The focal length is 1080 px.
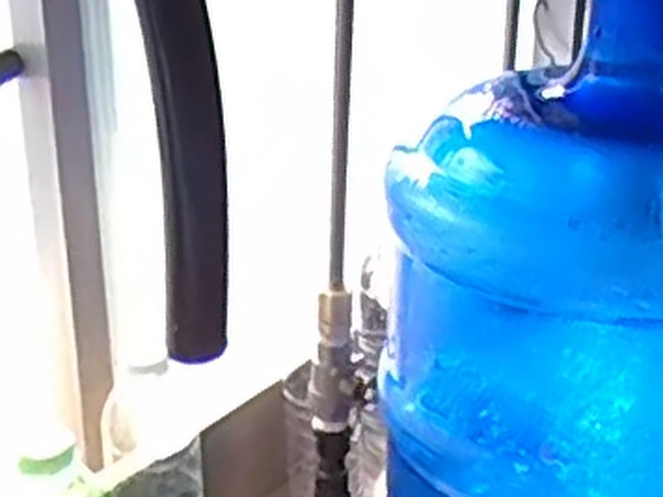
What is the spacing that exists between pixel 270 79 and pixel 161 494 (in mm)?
353

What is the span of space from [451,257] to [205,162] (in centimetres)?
20.8

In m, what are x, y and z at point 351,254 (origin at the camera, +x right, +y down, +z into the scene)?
(0.017, 0.004, 0.892)

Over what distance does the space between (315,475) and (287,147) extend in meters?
0.27

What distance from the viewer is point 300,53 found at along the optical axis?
90.0 centimetres

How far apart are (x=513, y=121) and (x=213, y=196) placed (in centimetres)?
23.5

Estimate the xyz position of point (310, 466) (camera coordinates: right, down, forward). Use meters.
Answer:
(-0.016, 0.168, 0.851)

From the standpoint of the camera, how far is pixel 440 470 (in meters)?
0.57

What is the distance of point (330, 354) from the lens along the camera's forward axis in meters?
0.78

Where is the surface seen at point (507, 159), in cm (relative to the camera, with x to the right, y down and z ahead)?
(8.5, -4.3, 51.4)

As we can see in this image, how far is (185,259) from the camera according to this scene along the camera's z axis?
0.33 meters

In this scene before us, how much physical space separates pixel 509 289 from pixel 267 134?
0.46 m

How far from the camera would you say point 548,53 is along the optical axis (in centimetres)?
126.3

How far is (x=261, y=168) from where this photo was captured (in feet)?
3.04

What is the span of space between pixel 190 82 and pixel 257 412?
589 millimetres

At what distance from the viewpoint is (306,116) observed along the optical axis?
35.85 inches

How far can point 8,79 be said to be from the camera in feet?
2.41

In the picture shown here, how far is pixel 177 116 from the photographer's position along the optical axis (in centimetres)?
31.7
